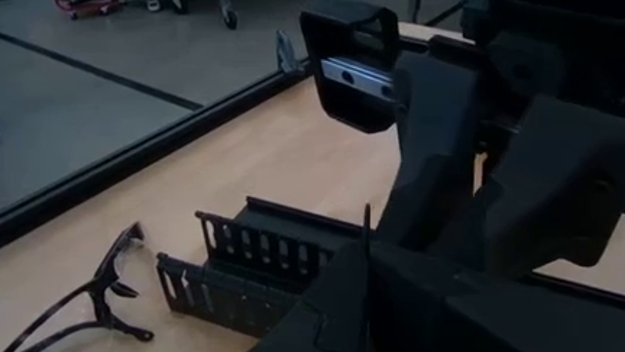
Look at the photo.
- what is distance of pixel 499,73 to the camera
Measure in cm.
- 15.2 centimetres
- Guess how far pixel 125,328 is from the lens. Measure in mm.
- 290 millimetres
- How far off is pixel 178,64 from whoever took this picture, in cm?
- 281.0 centimetres
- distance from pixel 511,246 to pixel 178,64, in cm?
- 289.8 centimetres
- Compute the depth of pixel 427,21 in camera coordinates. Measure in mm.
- 3192 millimetres
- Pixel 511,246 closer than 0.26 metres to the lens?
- Yes
